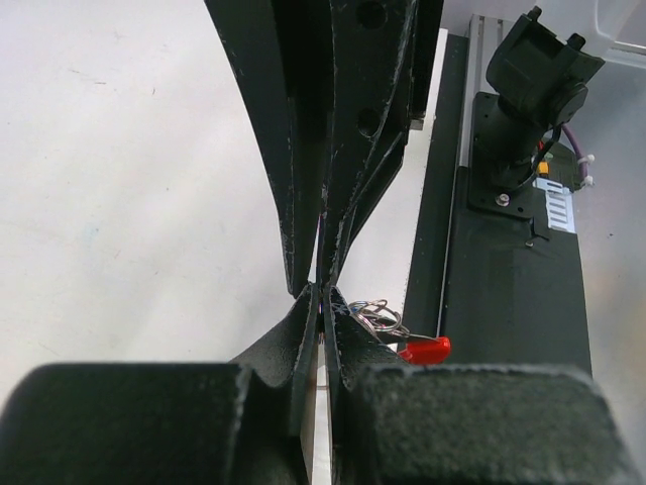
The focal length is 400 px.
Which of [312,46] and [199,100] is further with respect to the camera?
[199,100]

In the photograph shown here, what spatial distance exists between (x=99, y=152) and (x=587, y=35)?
0.478 m

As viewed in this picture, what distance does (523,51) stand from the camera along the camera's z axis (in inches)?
13.92

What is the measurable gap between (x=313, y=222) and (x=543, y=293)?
304mm

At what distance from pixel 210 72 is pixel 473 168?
0.353 m

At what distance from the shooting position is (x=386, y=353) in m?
0.085

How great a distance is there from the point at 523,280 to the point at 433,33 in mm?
301

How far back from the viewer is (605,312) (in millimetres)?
369

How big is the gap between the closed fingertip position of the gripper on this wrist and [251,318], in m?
0.207

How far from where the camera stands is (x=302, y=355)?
8.5 cm

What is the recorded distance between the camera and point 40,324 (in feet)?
1.064

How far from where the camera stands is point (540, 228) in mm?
411

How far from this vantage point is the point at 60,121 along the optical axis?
0.447m

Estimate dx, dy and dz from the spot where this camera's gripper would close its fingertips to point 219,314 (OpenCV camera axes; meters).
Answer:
(-0.090, 0.040, 0.192)

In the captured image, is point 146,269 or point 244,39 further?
point 146,269

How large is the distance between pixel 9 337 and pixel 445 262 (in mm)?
388

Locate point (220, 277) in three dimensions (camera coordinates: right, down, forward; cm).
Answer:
(-9.5, 2.6, 36.0)

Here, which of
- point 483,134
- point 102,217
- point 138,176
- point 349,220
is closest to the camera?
point 349,220

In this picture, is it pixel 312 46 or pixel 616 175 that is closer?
pixel 312 46

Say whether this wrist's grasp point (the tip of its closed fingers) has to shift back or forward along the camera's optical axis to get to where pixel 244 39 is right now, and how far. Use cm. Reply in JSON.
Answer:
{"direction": "back", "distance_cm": 2.8}

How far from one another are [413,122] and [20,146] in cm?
44.8

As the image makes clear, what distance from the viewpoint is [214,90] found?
0.495m

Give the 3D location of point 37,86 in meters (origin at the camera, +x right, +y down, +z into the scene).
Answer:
(-0.348, -0.197, 0.474)

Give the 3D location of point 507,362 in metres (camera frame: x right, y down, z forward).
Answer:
(0.156, 0.097, 0.337)

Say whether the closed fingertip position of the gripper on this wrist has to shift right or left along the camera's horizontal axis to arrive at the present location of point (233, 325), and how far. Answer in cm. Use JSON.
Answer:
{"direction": "left", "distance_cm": 7.6}

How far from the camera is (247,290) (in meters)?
0.356

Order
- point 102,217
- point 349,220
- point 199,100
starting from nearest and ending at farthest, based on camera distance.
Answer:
point 349,220 < point 102,217 < point 199,100
